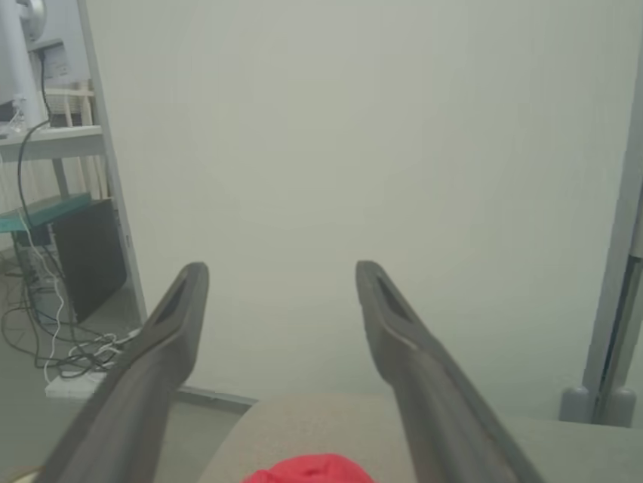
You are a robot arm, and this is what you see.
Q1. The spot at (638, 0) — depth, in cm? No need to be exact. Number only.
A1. 52

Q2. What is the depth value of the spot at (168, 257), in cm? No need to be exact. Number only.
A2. 82

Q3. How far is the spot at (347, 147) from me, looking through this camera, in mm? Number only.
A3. 667

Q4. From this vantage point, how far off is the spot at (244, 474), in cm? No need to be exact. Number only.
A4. 39

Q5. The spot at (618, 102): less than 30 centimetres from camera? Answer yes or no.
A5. No.

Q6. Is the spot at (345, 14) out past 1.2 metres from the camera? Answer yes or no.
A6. No.

